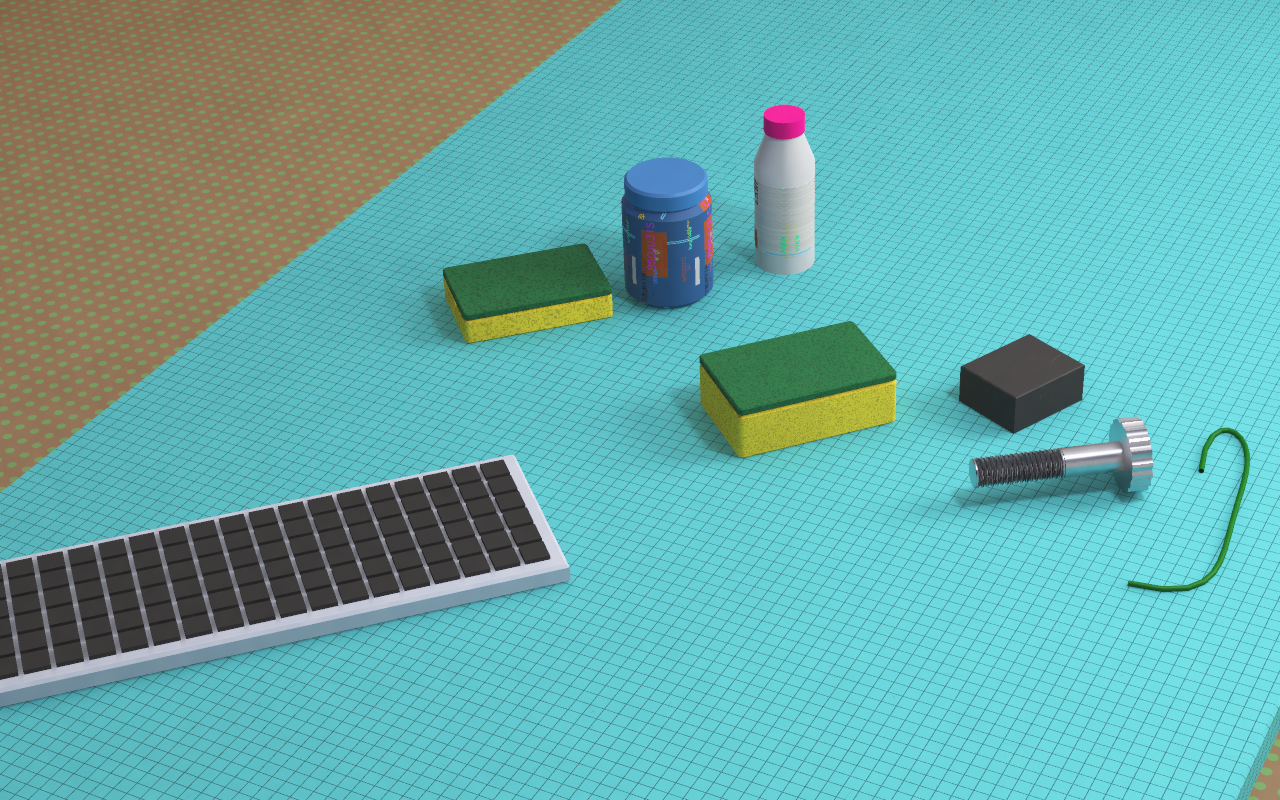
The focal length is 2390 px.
The jar at pixel (667,233) lies at roughly 1.70 m from the camera.
The box at pixel (1021,383) has a depth from the camera of 1.59 m.
The depth of the bottle at pixel (784,194) is 1.74 m.
In this image, the depth of the surface at (228,675) is roughly 1.41 m.
In the real scene, the box at pixel (1021,383) and the sponge at pixel (527,293) are separated by 0.36 m, point to point.
Weighing the sponge at pixel (527,293) against the surface at (1187,762) for camera distance, the nearer is the surface at (1187,762).
Of the surface at (751,368) and the surface at (662,23), the camera is closer to the surface at (751,368).
From where the picture was taken, the surface at (397,610) is about 1.44 m away.
